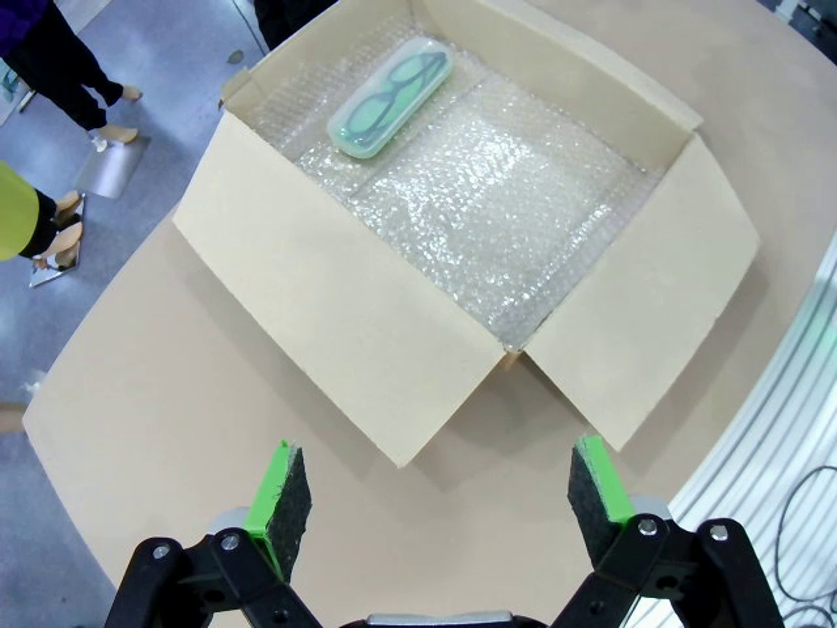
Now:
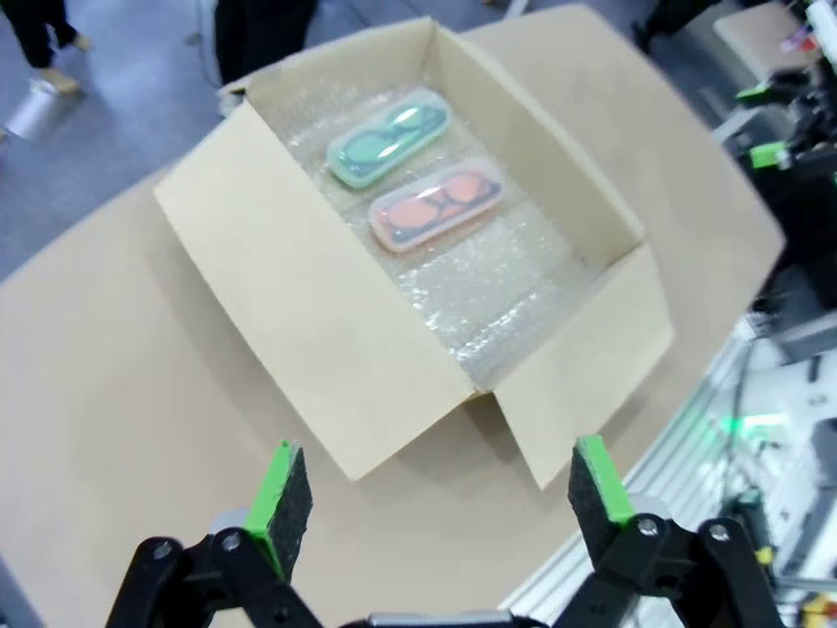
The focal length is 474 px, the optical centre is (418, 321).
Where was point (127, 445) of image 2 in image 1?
[197, 462]
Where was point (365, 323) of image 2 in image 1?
[377, 301]
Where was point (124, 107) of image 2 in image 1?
[190, 139]
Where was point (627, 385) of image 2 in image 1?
[710, 309]
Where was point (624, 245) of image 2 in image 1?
[676, 142]
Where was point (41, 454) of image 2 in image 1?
[126, 484]
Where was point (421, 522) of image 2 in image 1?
[495, 501]
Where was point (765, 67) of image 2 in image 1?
out of view
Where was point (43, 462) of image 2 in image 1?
[130, 490]
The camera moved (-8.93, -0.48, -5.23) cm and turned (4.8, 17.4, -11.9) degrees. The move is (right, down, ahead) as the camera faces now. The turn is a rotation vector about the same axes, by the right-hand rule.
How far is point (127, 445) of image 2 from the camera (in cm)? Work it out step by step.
Match in image 1: (197, 462)
Lens distortion: too large to triangulate
Estimated depth: about 37.8 cm
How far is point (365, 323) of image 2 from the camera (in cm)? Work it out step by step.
Match in image 1: (377, 301)
Lens distortion: small
Without the rotation = (377, 301) rotated by (-4.8, -17.4, 11.9) degrees = (226, 316)
Disparity in x = 226 - 365 = -139 px
Pixels from centre = 226 - 418 = -192 px
Depth = (focal length * move right - pixels from centre * move ahead) / disparity = (474 * (-8.93) - (-192) * (-5.23)) / (-139) = (-4232.82 - 1004.16) / (-139) = -5236.98 / (-139) = 37.7 cm
